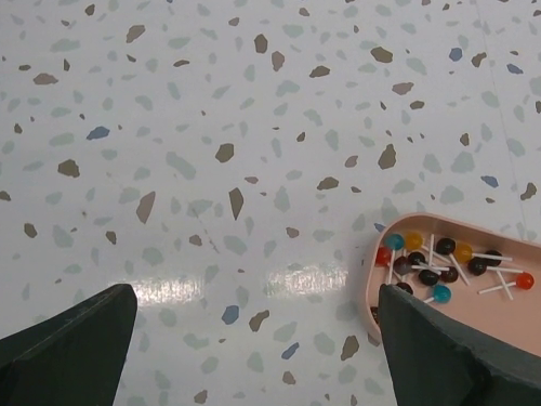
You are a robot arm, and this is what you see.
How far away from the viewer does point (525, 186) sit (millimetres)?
362 mm, roughly.
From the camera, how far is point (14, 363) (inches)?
That's 3.1 in.
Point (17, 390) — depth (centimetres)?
7.9 cm, roughly.
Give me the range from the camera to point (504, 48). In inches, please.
Estimated at 15.8 in.
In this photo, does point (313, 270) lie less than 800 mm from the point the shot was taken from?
yes
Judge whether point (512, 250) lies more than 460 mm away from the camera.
no
